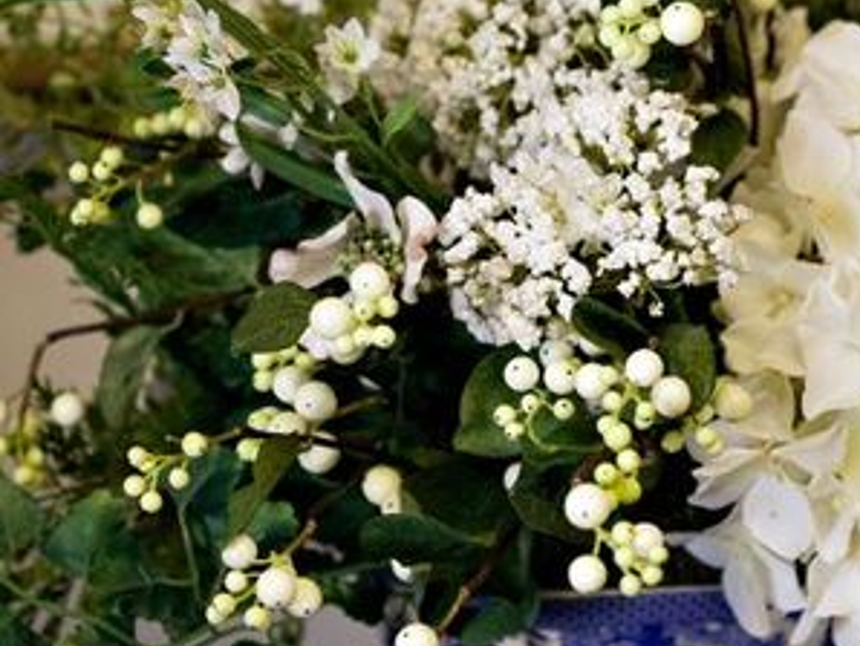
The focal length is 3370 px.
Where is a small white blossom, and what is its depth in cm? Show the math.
Position in the image: (350, 243)
Endpoints: (301, 286), (422, 203)
Size in the image = sqrt((422 - 301)^2 + (286 - 203)^2) = 147 px
Actual size ≈ 4.0 cm
Distance = focal length * actual size / size in the image = 3370 * 4.0 / 147 = 91.7 cm
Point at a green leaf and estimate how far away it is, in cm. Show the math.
Position in the image: (419, 537)
Endpoints: (359, 537), (506, 520)
Size in the image = sqrt((506 - 359)^2 + (537 - 520)^2) = 148 px
Actual size ≈ 4.1 cm
Distance = focal length * actual size / size in the image = 3370 * 4.1 / 148 = 93.4 cm
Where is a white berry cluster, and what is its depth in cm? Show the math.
Position in the image: (624, 436)
Endpoints: (595, 356), (639, 592)
Size in the image = sqrt((639 - 595)^2 + (592 - 356)^2) = 240 px
Actual size ≈ 6.4 cm
Distance = focal length * actual size / size in the image = 3370 * 6.4 / 240 = 89.9 cm
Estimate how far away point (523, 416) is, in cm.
91.2
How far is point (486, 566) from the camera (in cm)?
94.0
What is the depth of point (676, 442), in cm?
91.8
